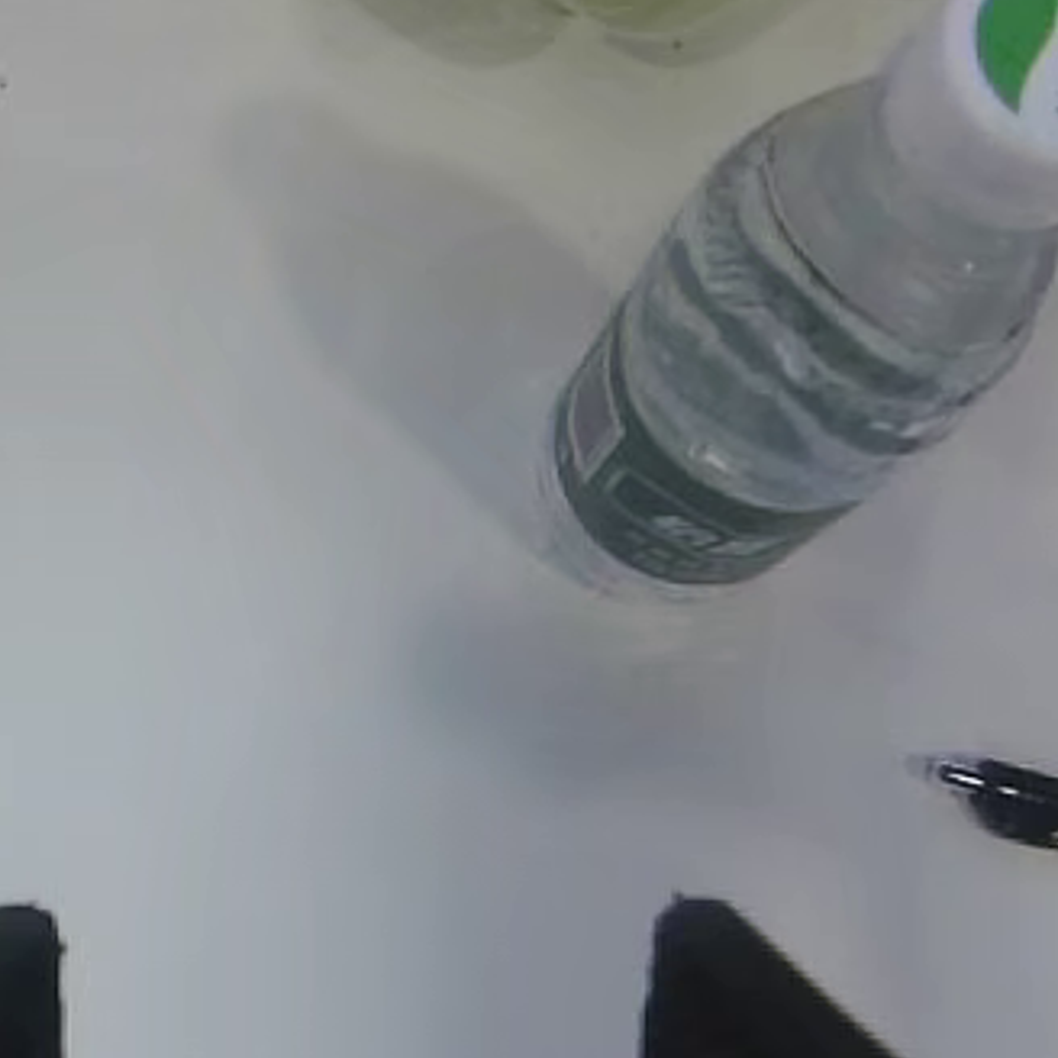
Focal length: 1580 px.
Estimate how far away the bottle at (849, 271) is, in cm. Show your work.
Real size ≈ 5.3 cm
Edge pixels: (730, 157), (980, 395)
Size in pixels = √((980 - 730)² + (395 - 157)²) = 345 px
Depth = focal length · real size / size in pixels = 1580 · 5.3 / 345 = 24.3 cm
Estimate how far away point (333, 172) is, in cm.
37.4
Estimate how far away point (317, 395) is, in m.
0.36
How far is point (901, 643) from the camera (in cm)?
35.9
